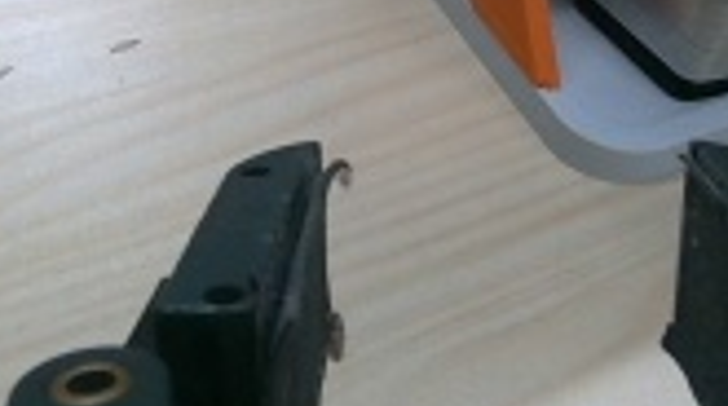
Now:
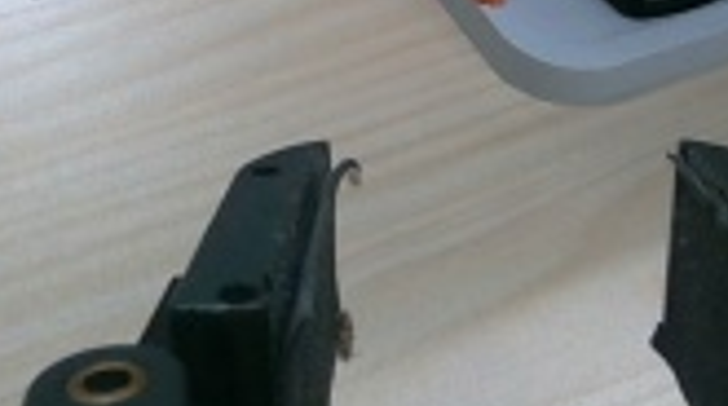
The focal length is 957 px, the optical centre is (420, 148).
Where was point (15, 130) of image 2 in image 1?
[108, 209]
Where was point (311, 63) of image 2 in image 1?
[379, 144]
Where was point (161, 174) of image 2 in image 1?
hidden
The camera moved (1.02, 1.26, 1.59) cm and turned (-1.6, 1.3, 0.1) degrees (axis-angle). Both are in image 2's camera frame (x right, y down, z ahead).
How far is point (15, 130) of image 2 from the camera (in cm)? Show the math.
Match in image 1: (108, 209)
Lens distortion: small
With the camera's turn undone = (108, 209) rotated by (1.6, -1.3, -0.1) degrees = (84, 183)
Shift in x = 84 − 15 = 69 px
Pixels from centre = 84 − 420 = -336 px
Depth = (focal length × move right − pixels from centre × move ahead) ÷ shift = (957 × 1.02 − (-336) × 1.59) ÷ 69 = (976.14 − (-534.24)) ÷ 69 = 1510.38 ÷ 69 = 21.9 cm
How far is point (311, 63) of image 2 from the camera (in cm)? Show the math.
Match in image 1: (379, 144)
Lens distortion: small
With the camera's turn undone = (379, 144) rotated by (1.6, -1.3, -0.1) degrees = (357, 117)
Shift in y = 117 − 63 = 54 px
Pixels from centre = 117 − 148 = -31 px
Depth = (focal length × move down − pixels from centre × move ahead) ÷ shift = (957 × 1.26 − (-31) × 1.59) ÷ 54 = (1205.82 − (-49.29)) ÷ 54 = 1255.11 ÷ 54 = 23.2 cm
